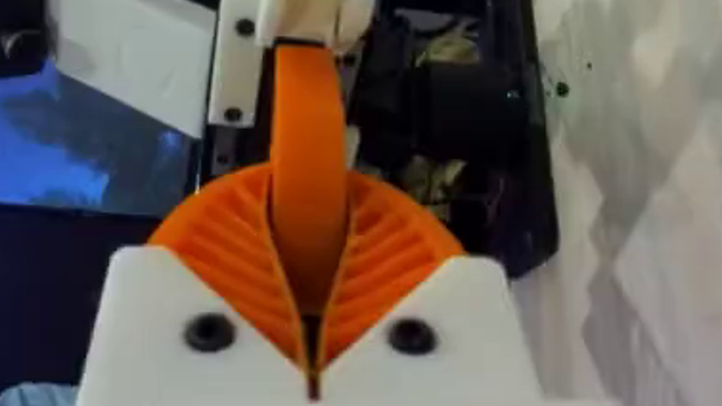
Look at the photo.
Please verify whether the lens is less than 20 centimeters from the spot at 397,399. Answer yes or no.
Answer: Yes.
